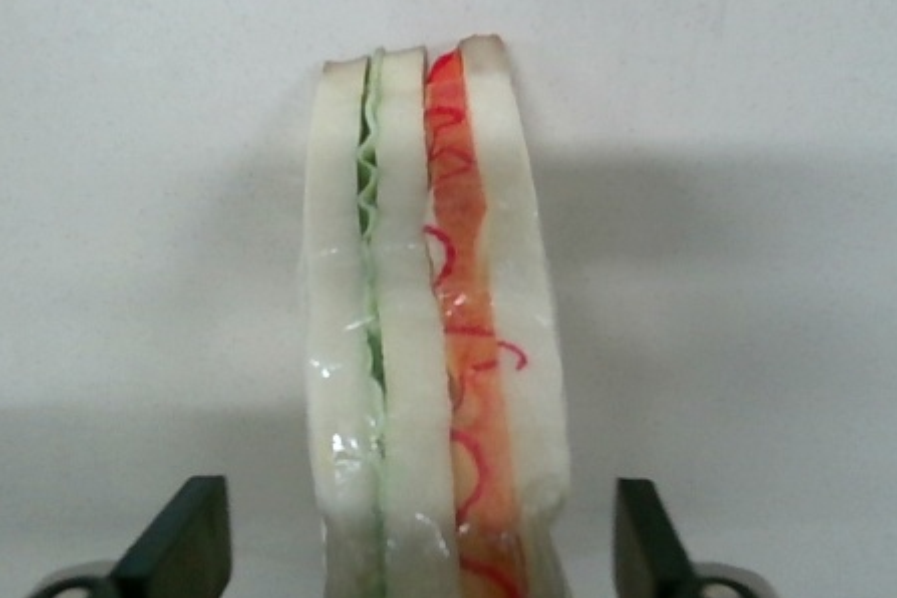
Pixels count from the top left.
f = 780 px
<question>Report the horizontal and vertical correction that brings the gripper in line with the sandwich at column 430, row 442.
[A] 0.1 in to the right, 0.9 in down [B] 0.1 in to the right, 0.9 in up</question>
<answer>[B]</answer>
